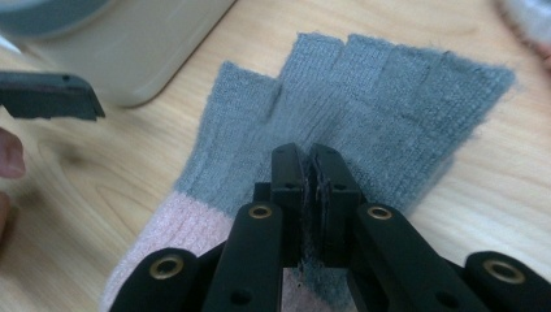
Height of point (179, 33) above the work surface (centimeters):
3
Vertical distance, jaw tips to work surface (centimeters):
5
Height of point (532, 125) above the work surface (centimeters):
0
